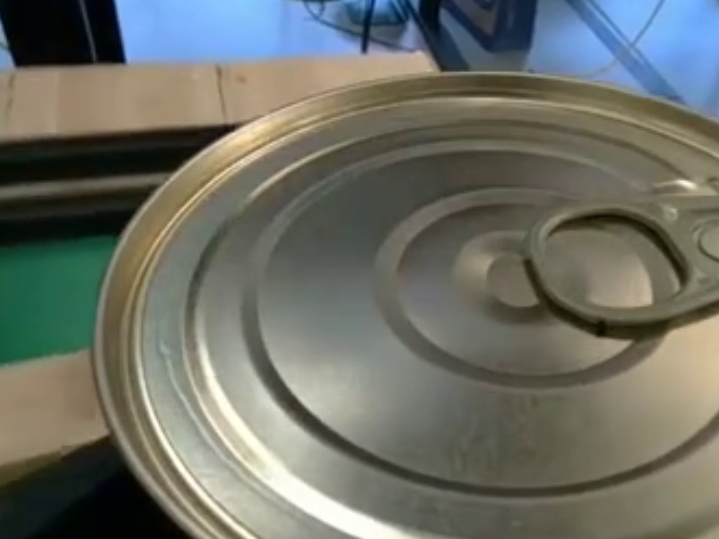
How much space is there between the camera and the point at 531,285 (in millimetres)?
82

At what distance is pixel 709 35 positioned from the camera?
247.3 cm

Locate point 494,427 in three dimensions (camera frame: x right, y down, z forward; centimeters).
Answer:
(1.4, 1.6, 6.9)

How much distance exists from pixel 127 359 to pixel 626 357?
0.053m

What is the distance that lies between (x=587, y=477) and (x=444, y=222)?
38 millimetres

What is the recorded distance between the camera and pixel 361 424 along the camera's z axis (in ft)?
0.231

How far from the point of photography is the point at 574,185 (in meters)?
0.095

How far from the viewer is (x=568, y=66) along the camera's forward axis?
87.53 inches

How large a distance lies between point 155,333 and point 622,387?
5.1cm

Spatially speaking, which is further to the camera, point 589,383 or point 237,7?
point 237,7

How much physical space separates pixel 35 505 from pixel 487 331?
0.050 metres

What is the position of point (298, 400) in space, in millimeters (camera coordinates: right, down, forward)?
(-6, 14, 73)

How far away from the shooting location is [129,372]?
0.075 m

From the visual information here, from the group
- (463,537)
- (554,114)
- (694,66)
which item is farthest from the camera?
(694,66)

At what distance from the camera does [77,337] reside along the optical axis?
1.139 ft

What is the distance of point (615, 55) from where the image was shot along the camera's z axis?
90.76 inches

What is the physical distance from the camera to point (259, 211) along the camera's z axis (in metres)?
0.093

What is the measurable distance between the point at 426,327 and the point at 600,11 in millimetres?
2760

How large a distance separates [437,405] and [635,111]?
61mm

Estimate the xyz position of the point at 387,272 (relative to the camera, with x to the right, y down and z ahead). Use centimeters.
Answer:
(0.4, 0.0, 8.5)

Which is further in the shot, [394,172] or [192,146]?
[192,146]

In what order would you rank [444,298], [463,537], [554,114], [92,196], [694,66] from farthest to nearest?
[694,66], [92,196], [554,114], [444,298], [463,537]

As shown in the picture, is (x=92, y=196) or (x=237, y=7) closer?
(x=92, y=196)
